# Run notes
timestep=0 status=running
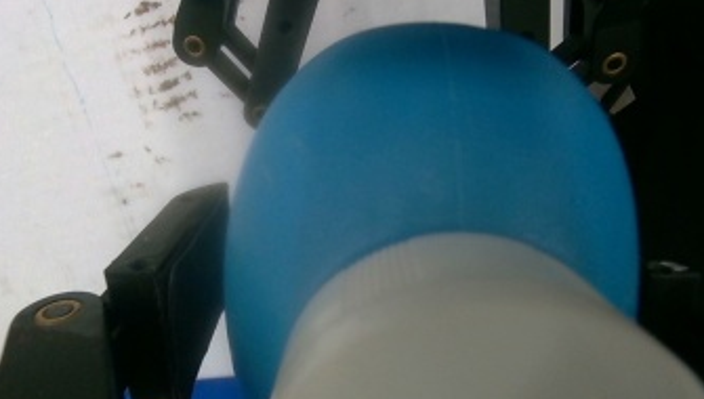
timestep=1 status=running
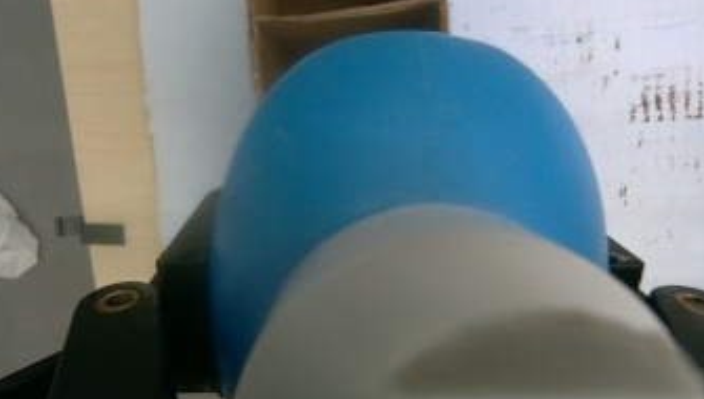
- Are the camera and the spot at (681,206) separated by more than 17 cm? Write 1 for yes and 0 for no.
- 1
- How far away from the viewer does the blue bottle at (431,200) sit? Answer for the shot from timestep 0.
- Around 7.5 cm.
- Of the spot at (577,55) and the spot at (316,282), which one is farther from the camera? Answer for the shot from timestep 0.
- It would be the spot at (577,55).
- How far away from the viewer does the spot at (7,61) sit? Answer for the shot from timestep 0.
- Roughly 27.5 cm.
